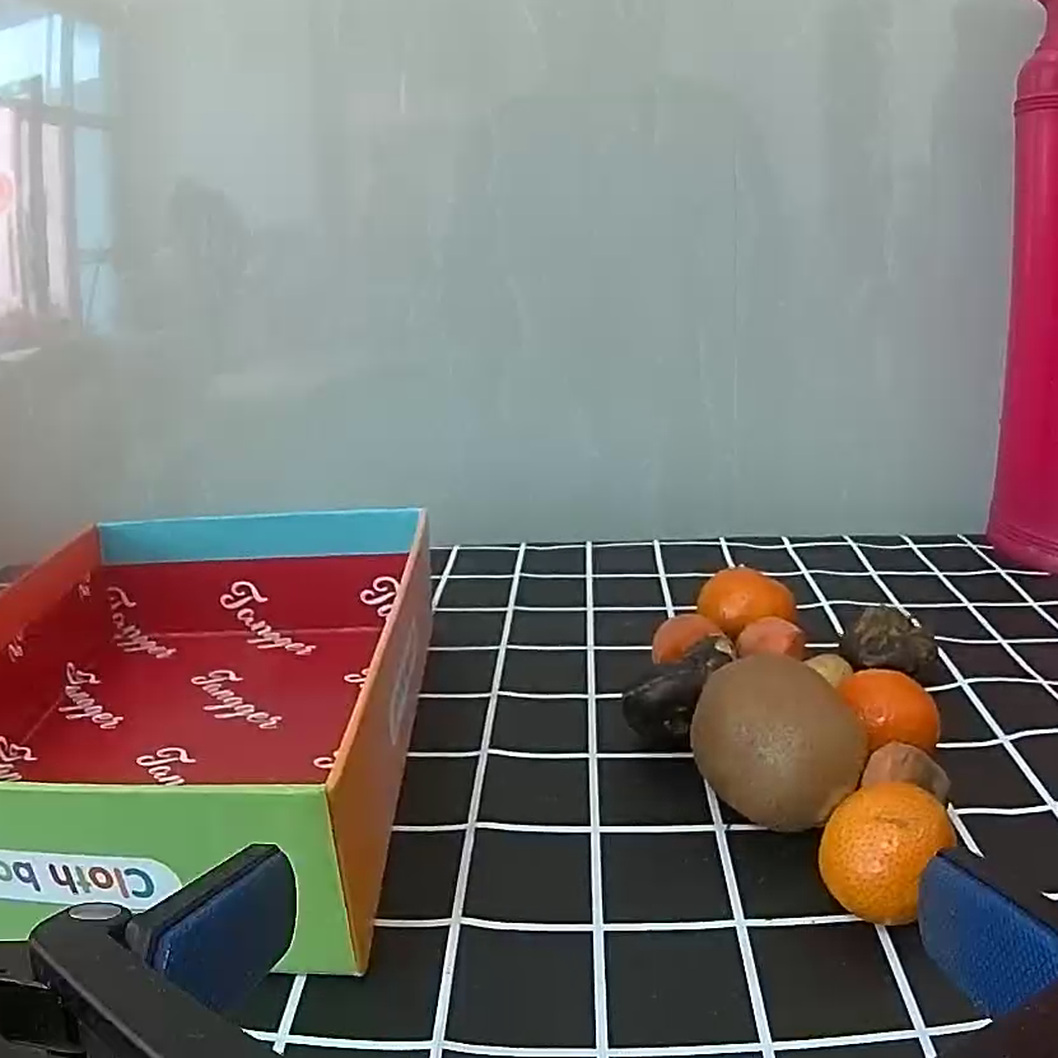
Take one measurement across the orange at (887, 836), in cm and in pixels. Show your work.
Real span ≈ 3.8 cm
Opposite edges: (850, 911), (913, 784)
Span in pixels = √((913 - 850)² + (911 - 784)²) = 142 px
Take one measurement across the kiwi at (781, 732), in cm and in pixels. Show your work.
Real span ≈ 4.9 cm
Opposite edges: (719, 795), (830, 684)
Span in pixels = √((830 - 719)² + (795 - 684)²) = 157 px
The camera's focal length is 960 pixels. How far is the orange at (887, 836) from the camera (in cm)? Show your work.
Depth = focal length · real span / span in pixels = 960 · 3.8 / 142 = 25.7 cm
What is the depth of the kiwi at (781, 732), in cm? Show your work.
Depth = focal length · real span / span in pixels = 960 · 4.9 / 157 = 30.0 cm
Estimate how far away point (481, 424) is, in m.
0.584
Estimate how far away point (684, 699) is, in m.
0.328
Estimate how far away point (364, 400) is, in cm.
57.5
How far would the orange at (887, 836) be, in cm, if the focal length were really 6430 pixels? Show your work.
Depth = focal length · real span / span in pixels = 6430 · 3.8 / 142 = 172.1 cm
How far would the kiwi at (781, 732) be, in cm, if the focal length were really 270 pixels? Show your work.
Depth = focal length · real span / span in pixels = 270 · 4.9 / 157 = 8.4 cm
